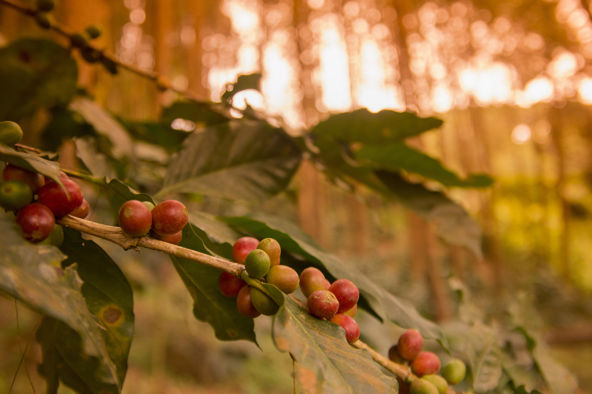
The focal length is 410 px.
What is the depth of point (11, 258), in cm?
11.0
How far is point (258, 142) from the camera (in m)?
0.247
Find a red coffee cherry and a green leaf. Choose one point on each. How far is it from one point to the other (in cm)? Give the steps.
Red coffee cherry: at (60, 197), depth ≈ 12.9 cm
Green leaf: at (337, 270), depth ≈ 17.6 cm
Difference across the image ≈ 9.6 cm
Depth difference = 17.6 - 12.9 = 4.7 cm
Straight-line distance = √(difference across the image² + depth difference²) = √(9.6² + 4.7²) = 10.7 cm
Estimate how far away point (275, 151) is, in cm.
25.1
